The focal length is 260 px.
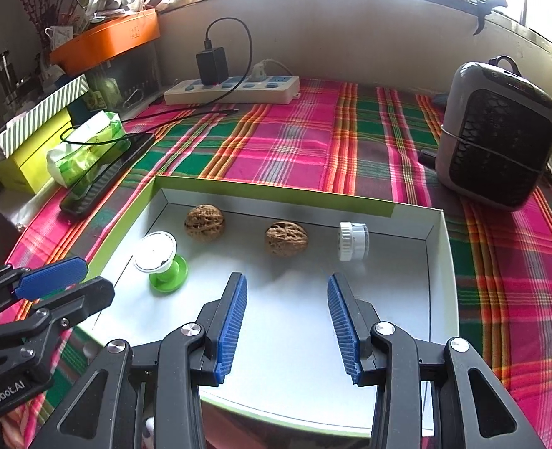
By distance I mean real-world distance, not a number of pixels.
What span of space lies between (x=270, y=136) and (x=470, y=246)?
25.1 cm

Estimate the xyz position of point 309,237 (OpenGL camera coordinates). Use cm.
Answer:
(2.6, -1.0, -19.5)

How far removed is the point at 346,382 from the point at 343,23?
517mm

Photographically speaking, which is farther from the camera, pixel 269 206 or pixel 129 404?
pixel 269 206

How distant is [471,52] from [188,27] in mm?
586

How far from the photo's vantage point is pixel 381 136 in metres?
0.291

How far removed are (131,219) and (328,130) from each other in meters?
0.247

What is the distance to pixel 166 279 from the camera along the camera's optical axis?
17.5cm

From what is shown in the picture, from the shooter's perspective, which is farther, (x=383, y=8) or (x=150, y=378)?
(x=383, y=8)

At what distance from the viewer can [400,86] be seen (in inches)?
15.77

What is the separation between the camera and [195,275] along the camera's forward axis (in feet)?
0.599

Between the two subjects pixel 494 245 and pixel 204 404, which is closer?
pixel 204 404

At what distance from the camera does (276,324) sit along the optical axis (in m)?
0.155

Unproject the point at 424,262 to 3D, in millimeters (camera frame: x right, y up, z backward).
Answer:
(111, -29, -169)

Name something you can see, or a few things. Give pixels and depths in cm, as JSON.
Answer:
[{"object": "plaid-covered desk", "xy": [308, 135], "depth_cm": 29.6}, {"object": "small white bottle", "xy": [352, 241], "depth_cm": 16.0}, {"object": "tray", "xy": [437, 236], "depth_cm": 15.7}]

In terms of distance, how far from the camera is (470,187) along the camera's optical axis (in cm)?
19.1

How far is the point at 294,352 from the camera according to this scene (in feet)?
0.465

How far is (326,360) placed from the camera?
0.447 feet
